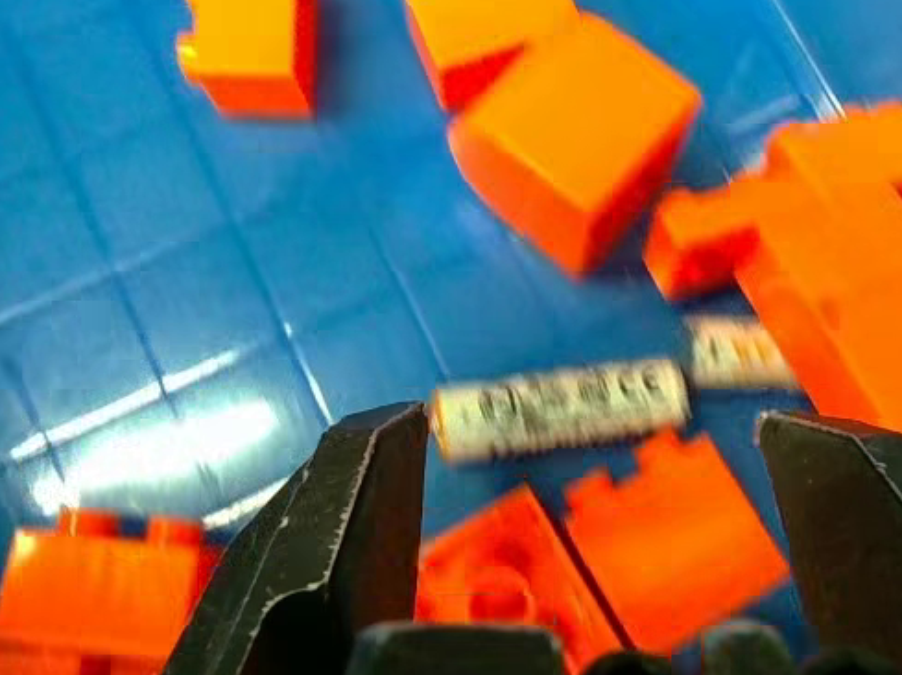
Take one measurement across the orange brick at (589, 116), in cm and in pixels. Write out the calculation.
True size ≈ 4.0 cm
Endpoints: (505, 218), (644, 51)
Apparent size = √((644 − 505)² + (218 − 51)²) = 217 px
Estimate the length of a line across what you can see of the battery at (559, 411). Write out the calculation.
True size ≈ 1.3 cm
Endpoints: (554, 371), (564, 445)
Apparent size = √((564 − 554)² + (445 − 371)²) = 75 px
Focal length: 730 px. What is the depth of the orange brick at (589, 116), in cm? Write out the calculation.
Distance from the camera = focal length × true size ÷ apparent size = 730 × 4.0 ÷ 217 = 13.5 cm
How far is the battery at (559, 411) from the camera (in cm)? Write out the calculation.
Distance from the camera = focal length × true size ÷ apparent size = 730 × 1.3 ÷ 75 = 12.7 cm
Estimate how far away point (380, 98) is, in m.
0.15
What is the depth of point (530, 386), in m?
0.13
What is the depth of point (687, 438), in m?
0.14
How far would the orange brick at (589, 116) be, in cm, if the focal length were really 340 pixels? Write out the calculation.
Distance from the camera = focal length × true size ÷ apparent size = 340 × 4.0 ÷ 217 = 6.3 cm
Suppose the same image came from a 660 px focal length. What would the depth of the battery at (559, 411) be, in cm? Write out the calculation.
Distance from the camera = focal length × true size ÷ apparent size = 660 × 1.3 ÷ 75 = 11.4 cm
